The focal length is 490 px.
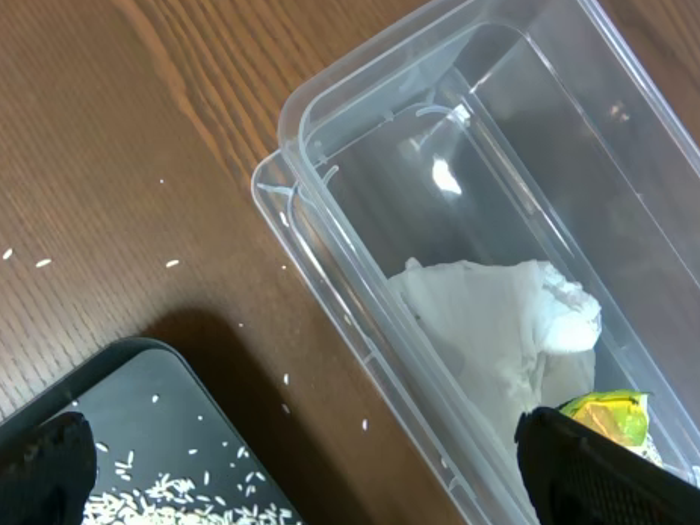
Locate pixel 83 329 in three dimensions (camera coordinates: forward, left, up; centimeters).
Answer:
(24.6, 14.0, -3.5)

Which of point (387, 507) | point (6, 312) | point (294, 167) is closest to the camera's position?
point (294, 167)

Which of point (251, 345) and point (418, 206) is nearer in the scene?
point (251, 345)

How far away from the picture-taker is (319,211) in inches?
6.76

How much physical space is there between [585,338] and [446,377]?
4.68 inches

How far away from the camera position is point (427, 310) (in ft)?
0.851

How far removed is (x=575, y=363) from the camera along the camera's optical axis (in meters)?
0.267

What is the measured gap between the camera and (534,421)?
0.309ft

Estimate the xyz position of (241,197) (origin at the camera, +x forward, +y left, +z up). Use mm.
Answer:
(268, 61, 36)

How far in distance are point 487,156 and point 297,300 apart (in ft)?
0.463

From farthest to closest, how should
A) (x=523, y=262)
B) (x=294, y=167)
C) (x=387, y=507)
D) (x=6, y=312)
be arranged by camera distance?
1. (x=523, y=262)
2. (x=387, y=507)
3. (x=6, y=312)
4. (x=294, y=167)

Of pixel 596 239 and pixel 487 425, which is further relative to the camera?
pixel 596 239

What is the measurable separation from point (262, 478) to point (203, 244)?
5.10 inches

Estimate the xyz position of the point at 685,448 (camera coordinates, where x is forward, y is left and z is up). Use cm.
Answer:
(31.2, -20.0, -11.2)

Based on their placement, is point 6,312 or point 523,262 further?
point 523,262

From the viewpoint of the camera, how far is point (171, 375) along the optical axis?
25.1 centimetres

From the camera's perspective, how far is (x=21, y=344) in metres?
0.239

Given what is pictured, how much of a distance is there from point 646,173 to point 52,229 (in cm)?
35.0

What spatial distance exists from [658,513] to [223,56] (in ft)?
0.910

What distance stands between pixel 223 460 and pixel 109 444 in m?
0.059

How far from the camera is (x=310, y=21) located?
0.284 metres

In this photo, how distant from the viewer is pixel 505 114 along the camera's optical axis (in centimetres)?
30.1

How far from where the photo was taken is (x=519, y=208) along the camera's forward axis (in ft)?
0.989
